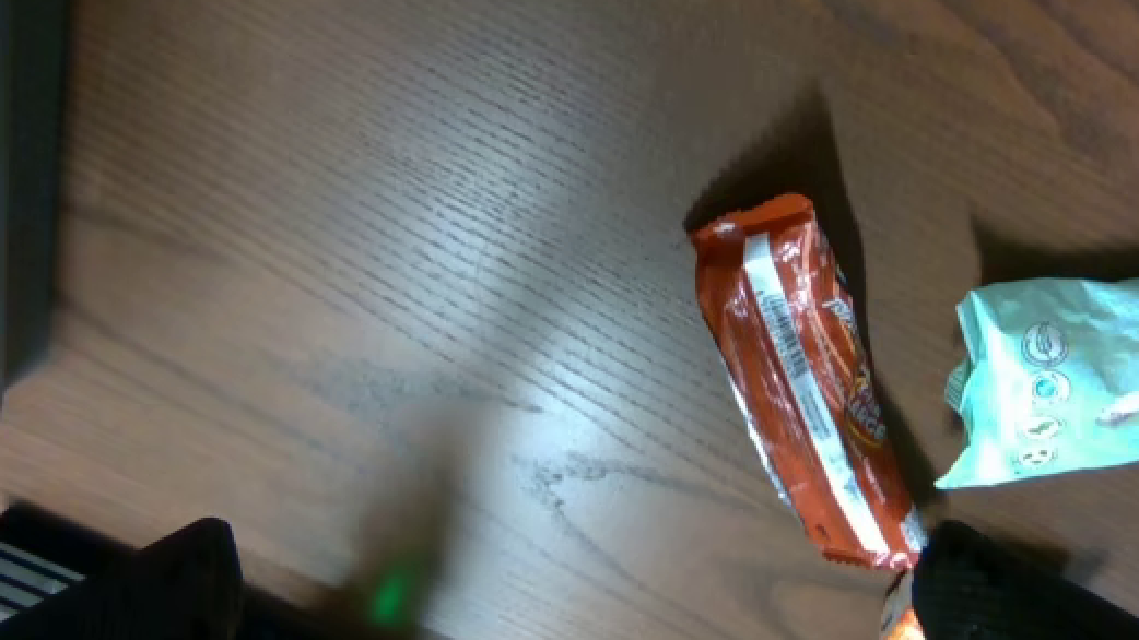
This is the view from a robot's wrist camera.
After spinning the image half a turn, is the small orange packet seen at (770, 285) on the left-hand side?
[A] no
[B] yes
B
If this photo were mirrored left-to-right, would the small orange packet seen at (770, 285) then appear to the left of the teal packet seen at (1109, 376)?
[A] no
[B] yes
A
